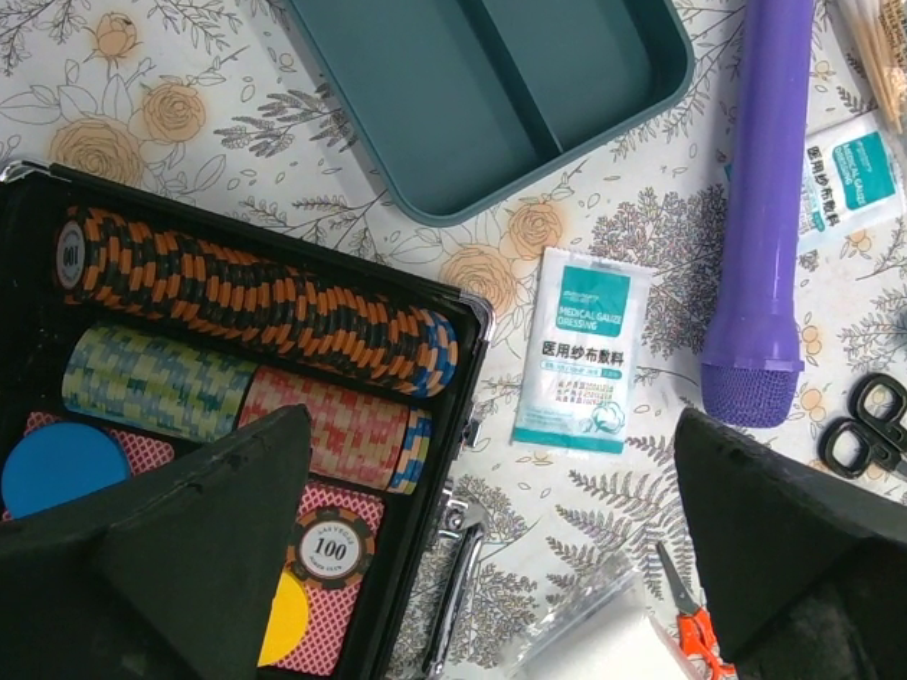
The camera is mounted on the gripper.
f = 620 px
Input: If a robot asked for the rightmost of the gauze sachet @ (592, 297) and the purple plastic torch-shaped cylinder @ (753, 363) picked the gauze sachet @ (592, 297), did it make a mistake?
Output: yes
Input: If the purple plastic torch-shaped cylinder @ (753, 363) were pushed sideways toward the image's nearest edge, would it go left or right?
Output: right
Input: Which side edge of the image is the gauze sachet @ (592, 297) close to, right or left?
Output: right
